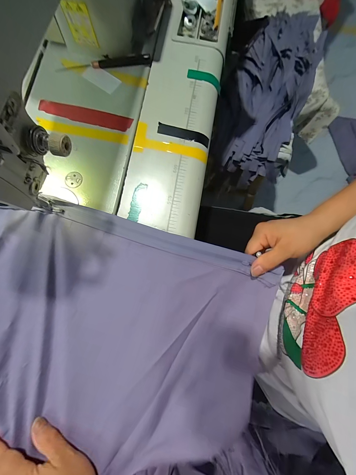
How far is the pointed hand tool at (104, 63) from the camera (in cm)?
34.0
